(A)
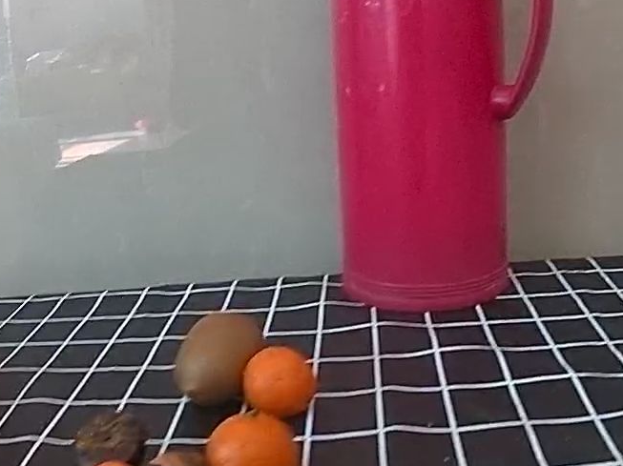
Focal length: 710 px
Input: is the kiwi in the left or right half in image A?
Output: left
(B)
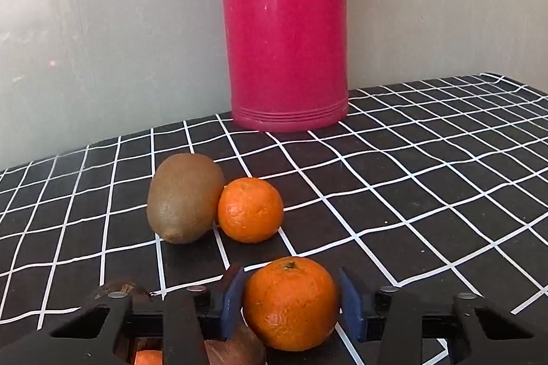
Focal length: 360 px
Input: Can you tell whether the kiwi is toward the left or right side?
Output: left
